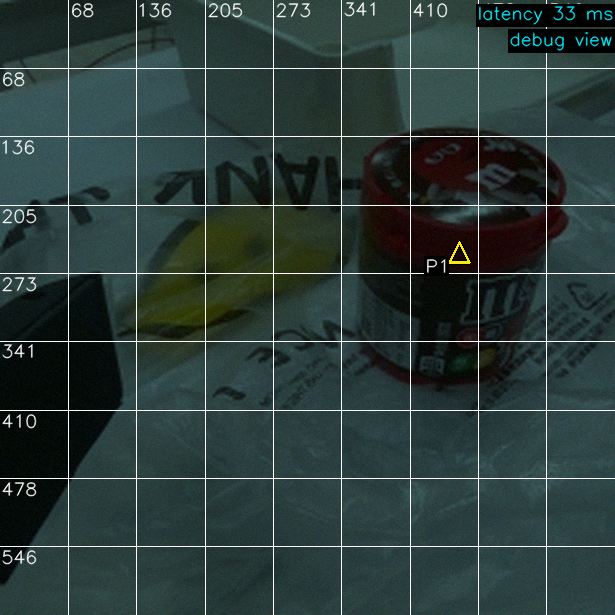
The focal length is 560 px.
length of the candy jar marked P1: 0.090 m.
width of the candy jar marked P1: 0.058 m.
